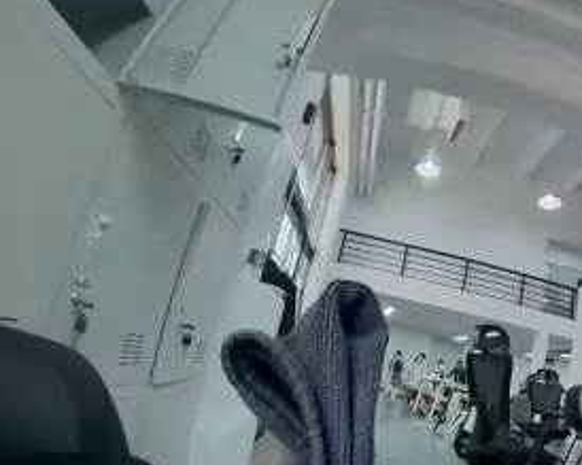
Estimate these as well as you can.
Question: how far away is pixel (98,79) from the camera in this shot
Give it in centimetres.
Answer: 42.8 centimetres

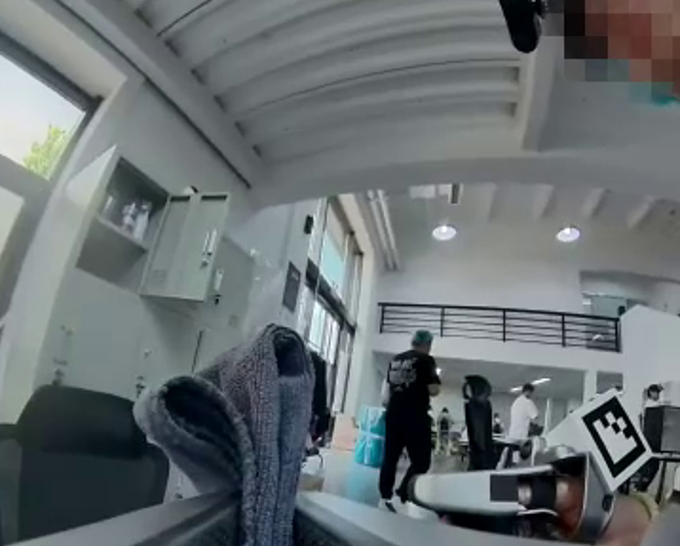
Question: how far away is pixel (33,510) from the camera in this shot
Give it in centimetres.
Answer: 29.2 centimetres

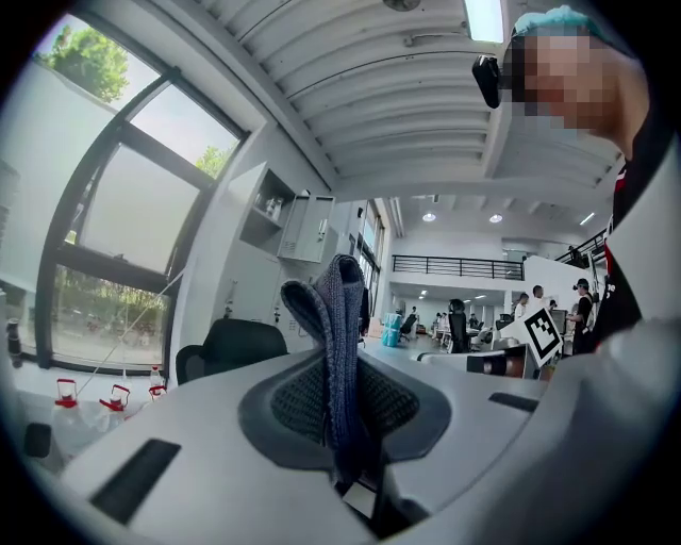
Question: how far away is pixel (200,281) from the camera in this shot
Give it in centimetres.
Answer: 68.7 centimetres

